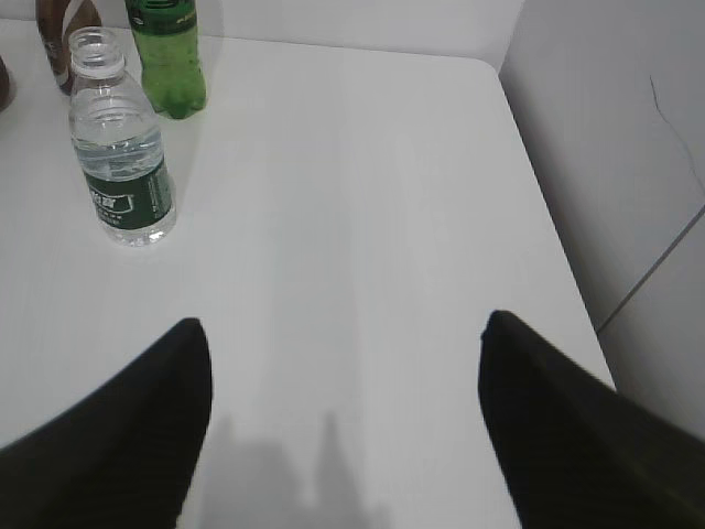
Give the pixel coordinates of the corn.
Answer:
no corn in view
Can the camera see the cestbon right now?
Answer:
yes
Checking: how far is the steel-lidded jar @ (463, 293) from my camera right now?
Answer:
steel-lidded jar not visible
